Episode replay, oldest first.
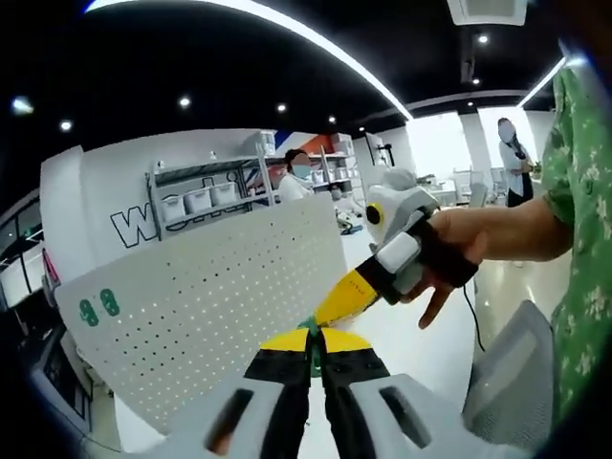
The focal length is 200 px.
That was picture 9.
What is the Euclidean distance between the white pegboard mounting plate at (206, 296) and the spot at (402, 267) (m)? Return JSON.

{"result_m": 0.321}

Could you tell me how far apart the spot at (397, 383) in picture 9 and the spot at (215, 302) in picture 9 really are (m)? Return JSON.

{"result_m": 0.352}

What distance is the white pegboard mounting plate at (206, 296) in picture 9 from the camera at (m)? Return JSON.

{"result_m": 0.313}

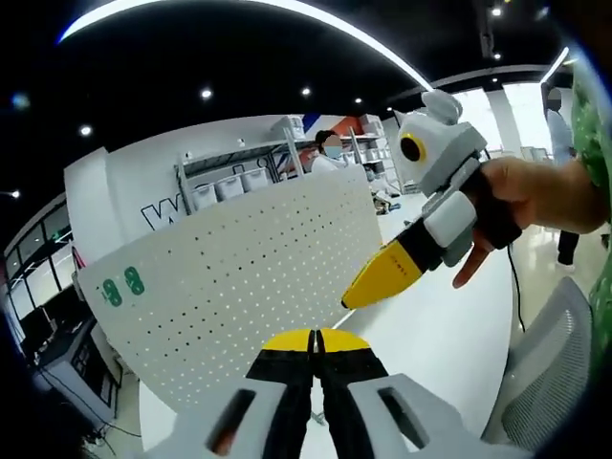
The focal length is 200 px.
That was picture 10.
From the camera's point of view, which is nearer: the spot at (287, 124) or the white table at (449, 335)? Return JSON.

{"result": "white table at (449, 335)"}

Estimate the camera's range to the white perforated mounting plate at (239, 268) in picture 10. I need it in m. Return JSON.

{"result_m": 0.336}

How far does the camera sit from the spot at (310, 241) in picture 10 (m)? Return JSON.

{"result_m": 0.429}

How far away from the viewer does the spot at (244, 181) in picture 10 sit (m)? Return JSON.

{"result_m": 2.234}

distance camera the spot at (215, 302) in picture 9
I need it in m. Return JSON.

{"result_m": 0.325}

